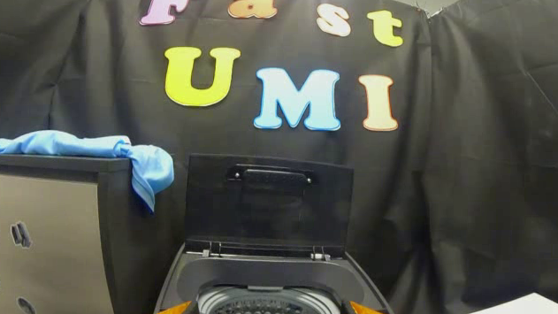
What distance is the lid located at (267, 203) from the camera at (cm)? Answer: Somewhere near 60.4 cm.
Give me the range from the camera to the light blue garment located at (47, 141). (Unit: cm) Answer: 31.5 cm or so.
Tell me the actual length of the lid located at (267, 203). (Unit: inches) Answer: Around 14.0 in, longest side.
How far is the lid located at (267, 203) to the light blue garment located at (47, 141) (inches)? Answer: It comes to 17.3 in.
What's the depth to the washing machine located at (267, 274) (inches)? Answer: 23.2 in from the camera.
